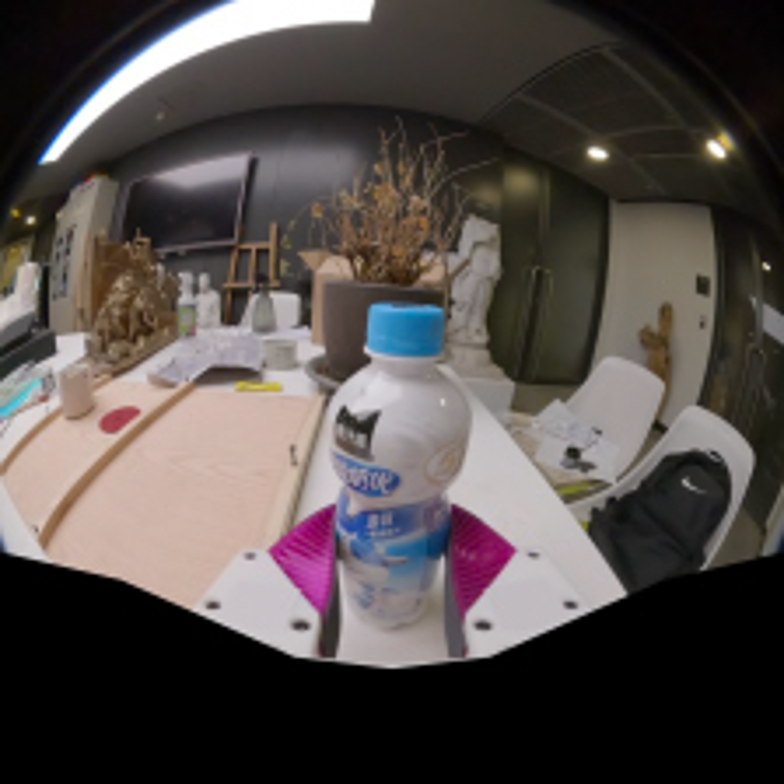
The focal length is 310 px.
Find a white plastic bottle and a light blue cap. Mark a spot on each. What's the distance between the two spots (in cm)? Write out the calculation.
White plastic bottle: pixel (400, 425), depth ~ 9.3 cm
Light blue cap: pixel (393, 327), depth ~ 9.4 cm
Difference across the image ~ 3.0 cm
Depth difference = 9.4 - 9.3 = 0.1 cm
Distance = sqrt(difference across the image**2 + depth difference**2) = sqrt(3.0**2 + 0.1**2) = 3.0 cm
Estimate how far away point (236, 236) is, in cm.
205.2
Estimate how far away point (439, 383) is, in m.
0.10
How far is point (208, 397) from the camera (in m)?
0.47
